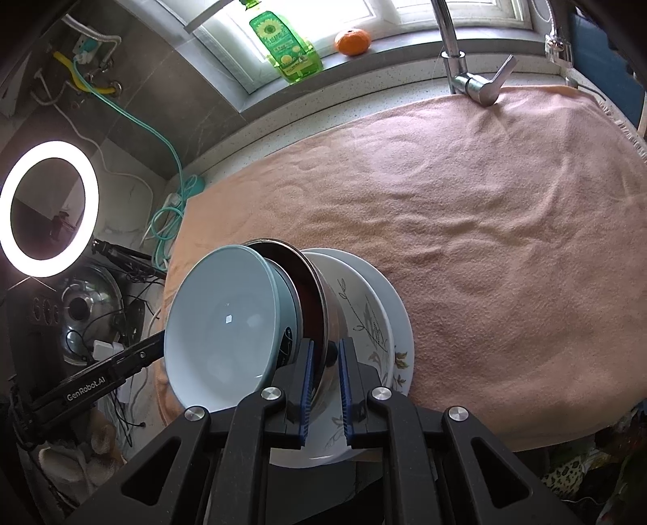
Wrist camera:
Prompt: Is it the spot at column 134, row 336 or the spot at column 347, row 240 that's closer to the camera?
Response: spot at column 347, row 240

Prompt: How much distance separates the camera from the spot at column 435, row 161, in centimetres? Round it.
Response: 24

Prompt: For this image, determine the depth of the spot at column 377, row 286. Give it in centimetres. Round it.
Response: 20

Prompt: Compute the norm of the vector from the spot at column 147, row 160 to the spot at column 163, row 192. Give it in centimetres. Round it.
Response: 12

